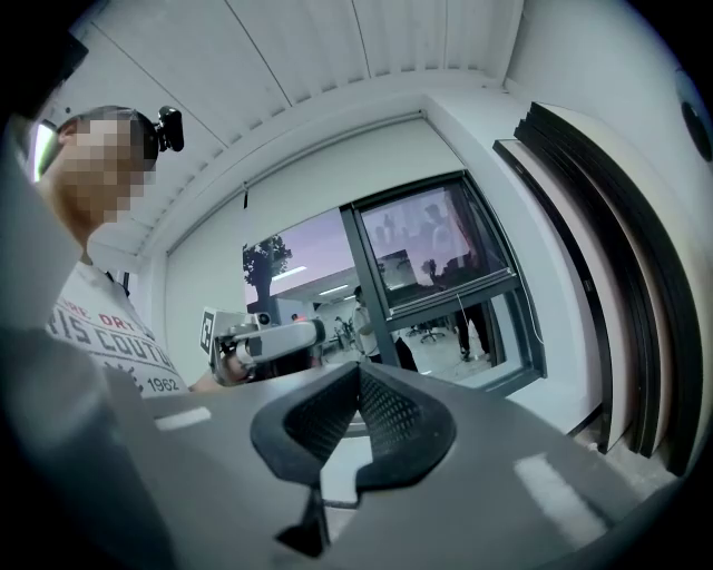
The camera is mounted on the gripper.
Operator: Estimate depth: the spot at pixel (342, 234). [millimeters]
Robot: 1013 millimeters
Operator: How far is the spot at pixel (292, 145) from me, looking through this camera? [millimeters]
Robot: 1098 millimeters
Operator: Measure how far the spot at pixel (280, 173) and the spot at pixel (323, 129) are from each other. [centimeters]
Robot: 50.5 centimeters
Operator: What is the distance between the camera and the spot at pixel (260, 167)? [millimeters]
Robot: 1168 millimeters
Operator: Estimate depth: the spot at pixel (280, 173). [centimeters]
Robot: 120.2 centimeters
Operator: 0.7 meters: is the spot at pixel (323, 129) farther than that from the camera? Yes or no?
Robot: Yes
